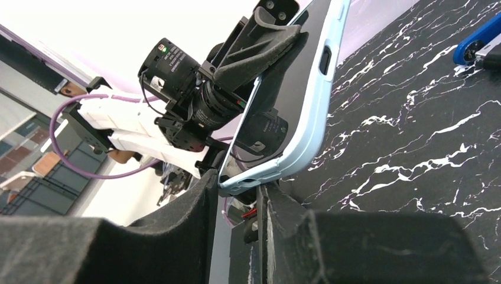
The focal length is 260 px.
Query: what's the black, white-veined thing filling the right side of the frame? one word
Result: Tabletop
Query: Lateral offset direction of the case at (x=301, y=132) relative to the TCP: left or right?
Result: right
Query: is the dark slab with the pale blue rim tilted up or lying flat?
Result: It's tilted up.
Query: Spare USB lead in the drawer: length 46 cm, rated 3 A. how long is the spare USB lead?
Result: 46 cm
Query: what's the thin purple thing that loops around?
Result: It's a cable on the white robot arm.
